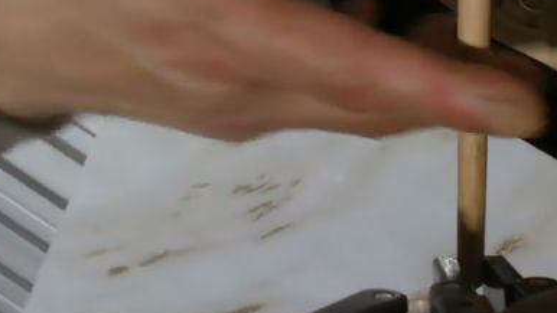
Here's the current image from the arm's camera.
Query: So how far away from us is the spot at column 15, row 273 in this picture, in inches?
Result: About 22.6 in.
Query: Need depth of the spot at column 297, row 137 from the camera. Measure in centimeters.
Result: The camera is 44.8 cm from the spot at column 297, row 137.
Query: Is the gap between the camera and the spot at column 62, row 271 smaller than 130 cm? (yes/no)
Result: yes
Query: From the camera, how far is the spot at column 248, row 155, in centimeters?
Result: Estimated at 46.5 cm.
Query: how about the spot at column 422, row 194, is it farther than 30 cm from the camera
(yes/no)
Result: yes
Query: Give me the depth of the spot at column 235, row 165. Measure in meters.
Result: Maybe 0.471 m.
